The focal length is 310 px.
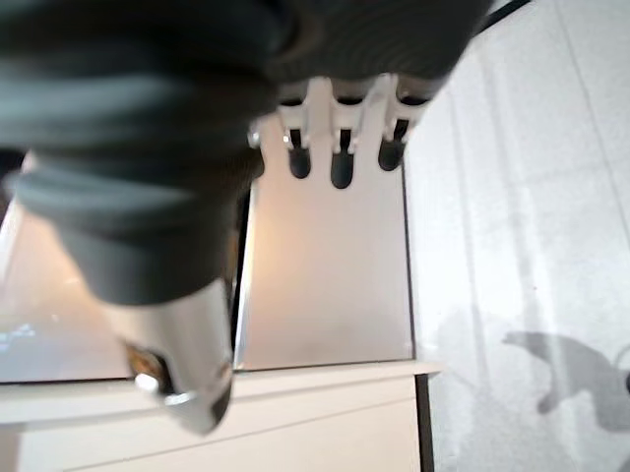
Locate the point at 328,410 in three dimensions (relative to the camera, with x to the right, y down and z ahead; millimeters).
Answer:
(49, 275, 534)

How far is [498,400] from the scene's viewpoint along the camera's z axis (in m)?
0.640

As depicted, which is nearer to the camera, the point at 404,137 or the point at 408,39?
the point at 408,39

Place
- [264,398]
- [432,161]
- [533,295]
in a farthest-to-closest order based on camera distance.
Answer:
[432,161] > [533,295] > [264,398]

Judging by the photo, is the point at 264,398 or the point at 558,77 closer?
the point at 264,398

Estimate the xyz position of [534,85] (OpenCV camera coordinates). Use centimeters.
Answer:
(54.9, -39.2, 71.6)

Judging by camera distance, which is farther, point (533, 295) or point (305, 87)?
point (533, 295)

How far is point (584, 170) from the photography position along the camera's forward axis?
613 mm

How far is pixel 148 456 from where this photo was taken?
1.130 ft

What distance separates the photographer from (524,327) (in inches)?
24.91

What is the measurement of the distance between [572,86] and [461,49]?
871 millimetres

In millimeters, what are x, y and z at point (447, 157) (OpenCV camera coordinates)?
(403, -258, 841)

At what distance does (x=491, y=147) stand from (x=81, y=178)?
90.4 centimetres

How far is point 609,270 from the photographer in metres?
0.553

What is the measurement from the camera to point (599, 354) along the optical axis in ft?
1.768

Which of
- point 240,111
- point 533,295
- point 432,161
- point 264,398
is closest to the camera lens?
point 240,111

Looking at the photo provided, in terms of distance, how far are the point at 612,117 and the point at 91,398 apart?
975 mm

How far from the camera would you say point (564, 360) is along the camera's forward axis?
0.575m

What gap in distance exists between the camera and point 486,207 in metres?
0.736

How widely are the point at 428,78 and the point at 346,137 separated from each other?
87 mm

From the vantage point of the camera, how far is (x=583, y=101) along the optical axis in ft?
2.088

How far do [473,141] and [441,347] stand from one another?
53.2cm

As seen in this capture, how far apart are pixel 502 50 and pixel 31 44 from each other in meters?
1.060
